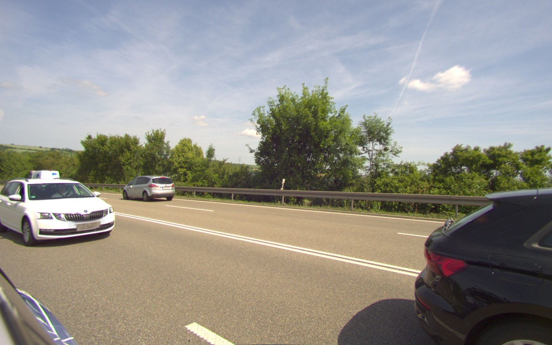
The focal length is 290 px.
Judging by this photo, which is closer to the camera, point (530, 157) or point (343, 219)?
point (343, 219)

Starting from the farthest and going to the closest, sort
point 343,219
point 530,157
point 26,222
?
point 530,157
point 343,219
point 26,222

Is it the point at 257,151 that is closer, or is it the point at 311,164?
the point at 311,164

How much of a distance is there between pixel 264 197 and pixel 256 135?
398cm

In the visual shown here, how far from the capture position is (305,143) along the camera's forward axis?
18.8 meters

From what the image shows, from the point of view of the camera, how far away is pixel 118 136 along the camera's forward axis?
120 feet

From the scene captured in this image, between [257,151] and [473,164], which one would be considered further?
[257,151]

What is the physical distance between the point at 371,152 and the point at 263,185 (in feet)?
25.8

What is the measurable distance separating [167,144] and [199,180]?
9351mm

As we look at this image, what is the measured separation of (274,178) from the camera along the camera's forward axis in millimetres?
20395

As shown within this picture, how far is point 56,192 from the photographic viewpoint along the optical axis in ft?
30.4

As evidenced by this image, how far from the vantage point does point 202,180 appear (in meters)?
23.7

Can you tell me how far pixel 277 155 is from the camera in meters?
18.6

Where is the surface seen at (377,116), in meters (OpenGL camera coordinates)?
(5.48, 2.80, -14.84)

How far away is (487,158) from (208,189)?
15.3m

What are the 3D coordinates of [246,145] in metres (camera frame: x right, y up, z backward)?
(-1.77, 1.72, -19.84)

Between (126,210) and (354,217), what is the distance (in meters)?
10.3

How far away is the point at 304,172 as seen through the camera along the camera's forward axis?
18177 millimetres

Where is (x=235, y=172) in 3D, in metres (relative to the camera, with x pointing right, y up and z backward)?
(-2.89, -0.05, -22.68)

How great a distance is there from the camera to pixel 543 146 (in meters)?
12.3

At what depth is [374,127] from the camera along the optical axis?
568 inches

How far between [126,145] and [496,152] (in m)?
35.7

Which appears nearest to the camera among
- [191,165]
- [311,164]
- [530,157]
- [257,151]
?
[530,157]
